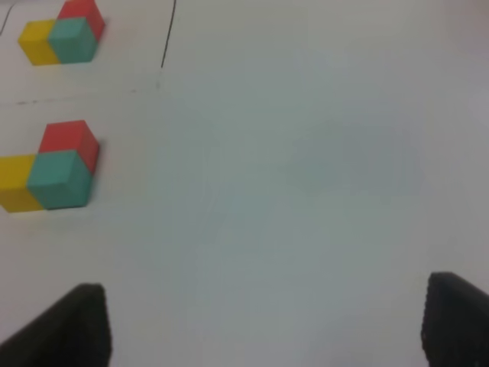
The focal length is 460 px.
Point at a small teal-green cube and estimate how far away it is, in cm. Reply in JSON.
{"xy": [59, 177], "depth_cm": 43.0}
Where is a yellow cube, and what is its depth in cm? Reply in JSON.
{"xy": [33, 40], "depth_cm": 57.6}
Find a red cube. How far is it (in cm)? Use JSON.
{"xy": [72, 135], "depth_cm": 46.1}
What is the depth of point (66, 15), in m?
0.601
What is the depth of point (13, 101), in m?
0.574
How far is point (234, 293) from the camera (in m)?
0.385
